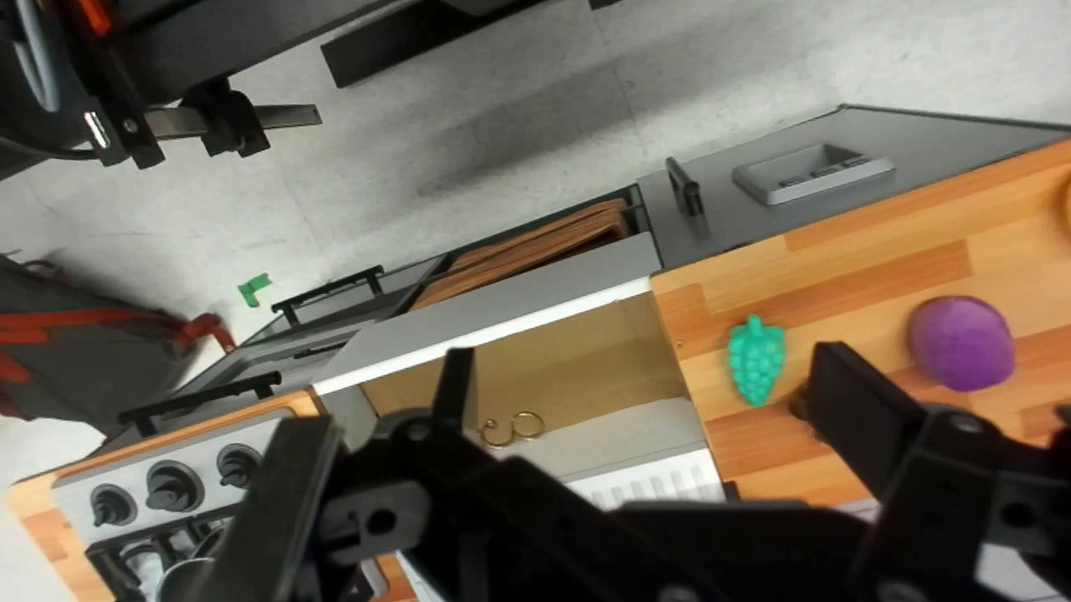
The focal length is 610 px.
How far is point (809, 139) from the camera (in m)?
0.81
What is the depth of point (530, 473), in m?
0.10
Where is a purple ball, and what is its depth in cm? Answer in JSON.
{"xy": [960, 341], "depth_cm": 43.7}
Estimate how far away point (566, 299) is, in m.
0.55
